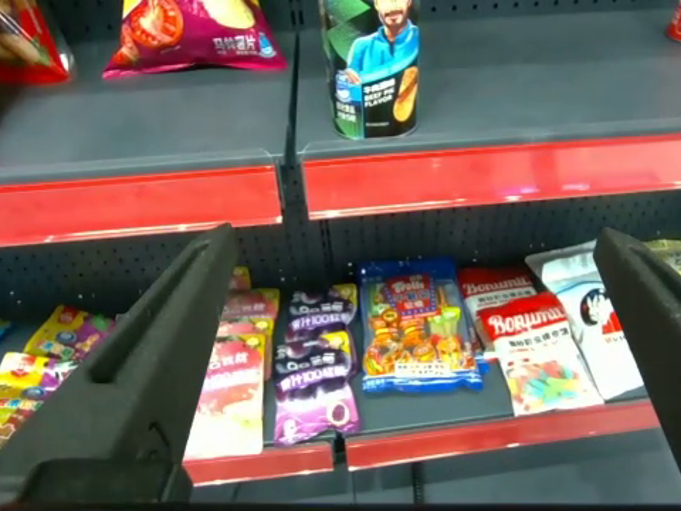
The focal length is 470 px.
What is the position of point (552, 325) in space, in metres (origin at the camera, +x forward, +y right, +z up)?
(0.637, 0.308, -0.101)

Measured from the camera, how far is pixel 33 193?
32.9 cm

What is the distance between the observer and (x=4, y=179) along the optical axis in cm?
33.0

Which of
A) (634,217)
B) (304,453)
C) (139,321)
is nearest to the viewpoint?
(139,321)

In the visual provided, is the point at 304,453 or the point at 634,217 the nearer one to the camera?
the point at 304,453

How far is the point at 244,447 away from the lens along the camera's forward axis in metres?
0.598

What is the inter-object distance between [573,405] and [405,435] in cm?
23.0

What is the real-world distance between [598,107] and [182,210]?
319mm

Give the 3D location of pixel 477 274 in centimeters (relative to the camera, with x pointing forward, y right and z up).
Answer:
(77.5, 23.9, -3.3)

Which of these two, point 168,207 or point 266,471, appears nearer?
point 168,207

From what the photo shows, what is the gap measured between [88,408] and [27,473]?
1.2 cm

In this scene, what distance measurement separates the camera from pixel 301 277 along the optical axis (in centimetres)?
80.0

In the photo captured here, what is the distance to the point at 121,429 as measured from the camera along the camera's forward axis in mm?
74

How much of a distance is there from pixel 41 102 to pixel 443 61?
14.29 inches

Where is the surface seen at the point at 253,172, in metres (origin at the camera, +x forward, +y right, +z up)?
(0.316, -0.056, 0.055)

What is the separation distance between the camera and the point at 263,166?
0.316 meters

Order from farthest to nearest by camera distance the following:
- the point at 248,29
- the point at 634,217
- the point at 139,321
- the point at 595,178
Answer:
the point at 634,217
the point at 248,29
the point at 595,178
the point at 139,321

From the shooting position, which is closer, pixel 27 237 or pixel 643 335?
pixel 643 335

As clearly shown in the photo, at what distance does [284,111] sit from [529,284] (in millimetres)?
521

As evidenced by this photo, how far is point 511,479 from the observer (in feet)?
2.990

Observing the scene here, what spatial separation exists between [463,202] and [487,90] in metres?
0.125

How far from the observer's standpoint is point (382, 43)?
0.285 metres

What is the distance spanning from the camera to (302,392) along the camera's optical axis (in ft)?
2.071
